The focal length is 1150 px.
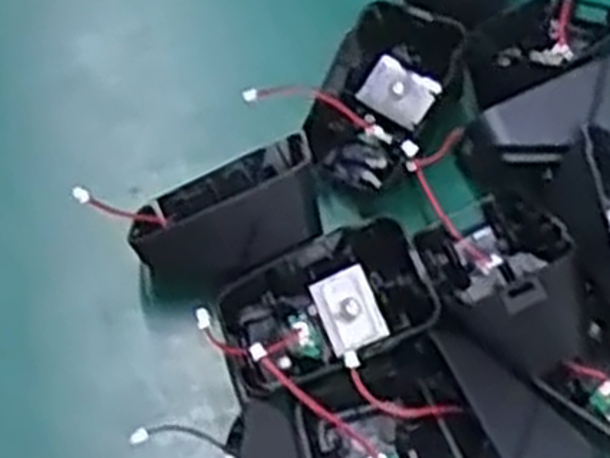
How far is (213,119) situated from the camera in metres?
0.45

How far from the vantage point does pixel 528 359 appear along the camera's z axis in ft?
1.22

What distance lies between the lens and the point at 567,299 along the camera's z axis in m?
0.36

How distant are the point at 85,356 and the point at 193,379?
0.129ft

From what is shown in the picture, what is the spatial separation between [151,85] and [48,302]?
0.335ft

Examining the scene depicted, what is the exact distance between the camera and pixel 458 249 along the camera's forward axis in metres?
0.42

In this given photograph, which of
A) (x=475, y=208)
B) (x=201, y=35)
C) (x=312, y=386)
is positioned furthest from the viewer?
(x=201, y=35)

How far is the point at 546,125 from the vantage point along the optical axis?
41.2 centimetres

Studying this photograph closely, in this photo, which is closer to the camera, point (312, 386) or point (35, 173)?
point (312, 386)

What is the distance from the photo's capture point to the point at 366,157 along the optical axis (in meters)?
0.44

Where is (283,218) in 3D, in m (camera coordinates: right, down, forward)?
(-0.007, -0.003, 0.387)

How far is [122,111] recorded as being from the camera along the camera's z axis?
453 millimetres

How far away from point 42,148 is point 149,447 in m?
0.13

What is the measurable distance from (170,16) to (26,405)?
183 mm

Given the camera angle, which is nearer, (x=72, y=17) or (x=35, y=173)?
(x=35, y=173)

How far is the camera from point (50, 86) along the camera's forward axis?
46.7cm

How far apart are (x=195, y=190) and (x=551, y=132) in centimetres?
13.1

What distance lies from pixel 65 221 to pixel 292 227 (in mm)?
92

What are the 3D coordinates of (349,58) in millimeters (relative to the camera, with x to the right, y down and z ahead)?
(17, -66, 444)

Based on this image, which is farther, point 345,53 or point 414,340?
point 345,53

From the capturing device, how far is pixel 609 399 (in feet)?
1.27

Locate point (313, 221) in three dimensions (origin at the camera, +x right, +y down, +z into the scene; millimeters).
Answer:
(3, -2, 391)

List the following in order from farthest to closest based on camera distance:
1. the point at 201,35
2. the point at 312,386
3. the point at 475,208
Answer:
1. the point at 201,35
2. the point at 475,208
3. the point at 312,386
